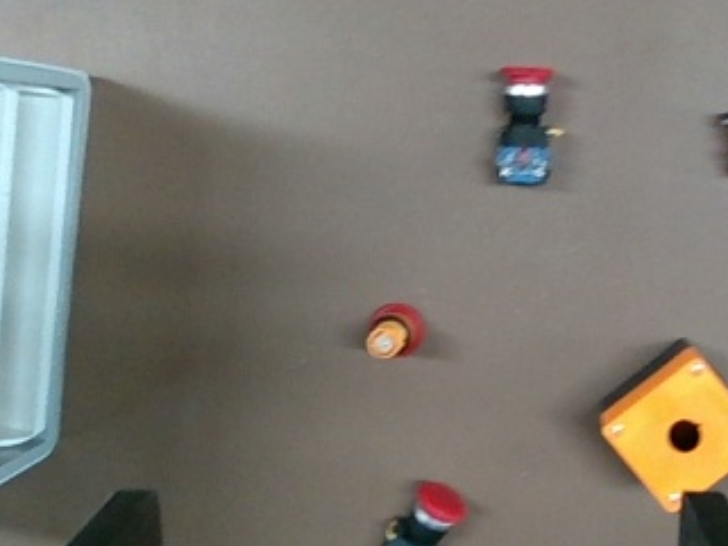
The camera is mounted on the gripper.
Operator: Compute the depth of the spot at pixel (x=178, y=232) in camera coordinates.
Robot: 66.2 centimetres
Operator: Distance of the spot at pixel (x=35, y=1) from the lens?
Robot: 66.3 centimetres
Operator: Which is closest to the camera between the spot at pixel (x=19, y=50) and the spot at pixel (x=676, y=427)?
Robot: the spot at pixel (x=676, y=427)
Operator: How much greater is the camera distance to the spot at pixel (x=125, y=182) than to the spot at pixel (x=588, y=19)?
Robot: 9.1 centimetres
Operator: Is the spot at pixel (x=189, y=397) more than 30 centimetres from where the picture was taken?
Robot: yep
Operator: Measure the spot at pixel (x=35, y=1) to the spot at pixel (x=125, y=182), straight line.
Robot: 14.6 centimetres
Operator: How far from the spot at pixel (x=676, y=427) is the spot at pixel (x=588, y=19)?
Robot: 27.8 centimetres
